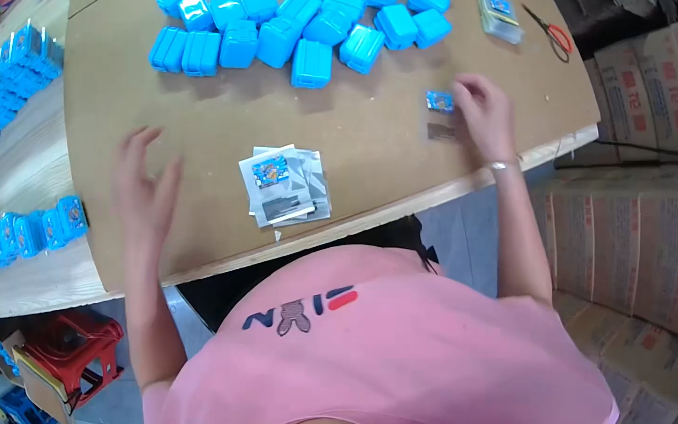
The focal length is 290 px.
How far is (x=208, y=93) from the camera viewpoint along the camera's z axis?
0.334 m

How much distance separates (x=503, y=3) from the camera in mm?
362

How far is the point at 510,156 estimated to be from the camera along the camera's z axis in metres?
0.305

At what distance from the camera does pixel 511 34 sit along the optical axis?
372 mm

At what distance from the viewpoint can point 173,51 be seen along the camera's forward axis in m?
0.283

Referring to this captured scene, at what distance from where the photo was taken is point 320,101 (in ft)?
1.167

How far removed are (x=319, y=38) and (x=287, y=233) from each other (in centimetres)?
25.1

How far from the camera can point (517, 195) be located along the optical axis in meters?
0.308

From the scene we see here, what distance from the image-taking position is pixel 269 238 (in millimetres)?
359

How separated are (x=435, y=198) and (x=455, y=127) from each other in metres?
0.108

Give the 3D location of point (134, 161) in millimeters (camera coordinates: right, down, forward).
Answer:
(-203, -47, 232)

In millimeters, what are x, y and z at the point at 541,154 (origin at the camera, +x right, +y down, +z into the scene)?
(366, -95, 418)

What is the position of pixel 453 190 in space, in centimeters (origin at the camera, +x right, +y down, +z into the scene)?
(16.6, -2.9, 39.7)

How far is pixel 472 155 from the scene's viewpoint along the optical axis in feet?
1.288

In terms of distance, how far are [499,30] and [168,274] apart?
653 millimetres
